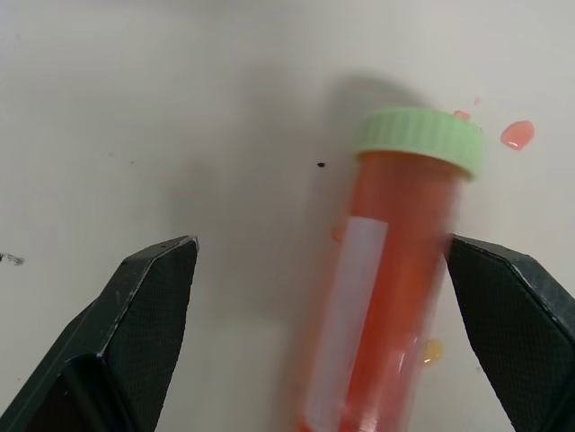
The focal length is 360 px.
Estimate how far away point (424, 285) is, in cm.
9.4
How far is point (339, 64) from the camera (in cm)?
12.1
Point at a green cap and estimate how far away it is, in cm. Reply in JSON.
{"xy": [420, 130], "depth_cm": 9.2}
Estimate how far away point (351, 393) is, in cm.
9.3
